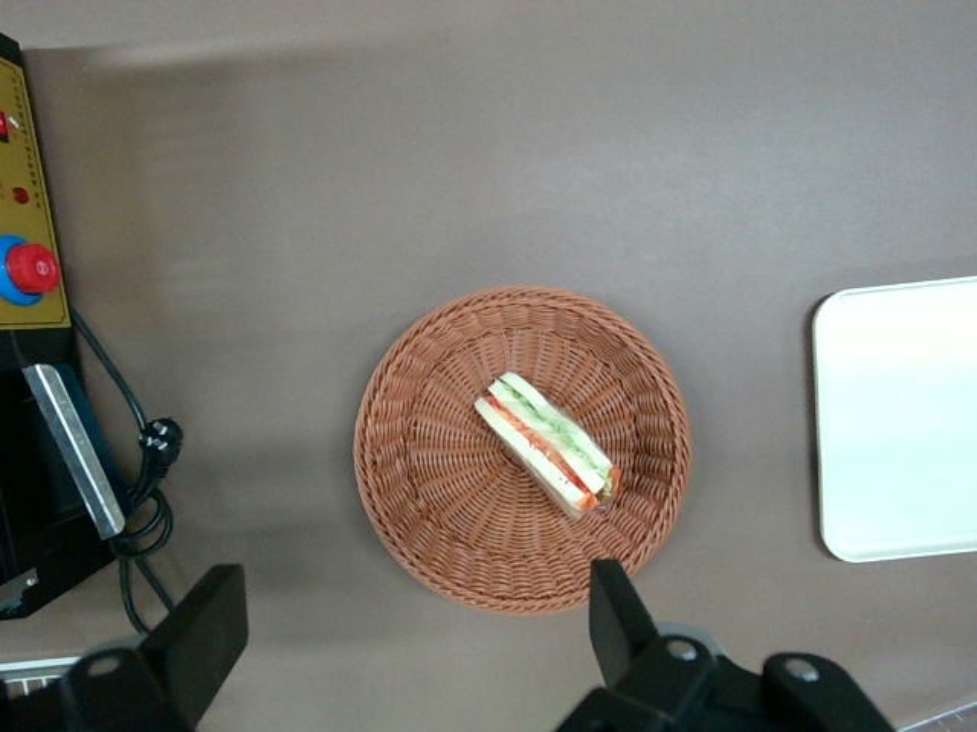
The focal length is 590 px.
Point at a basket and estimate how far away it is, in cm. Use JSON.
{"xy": [444, 456], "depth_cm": 56.1}
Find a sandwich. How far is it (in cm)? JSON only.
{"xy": [548, 444], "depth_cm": 47.9}
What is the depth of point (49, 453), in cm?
49.9
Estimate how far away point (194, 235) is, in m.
0.552
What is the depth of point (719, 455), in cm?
57.2
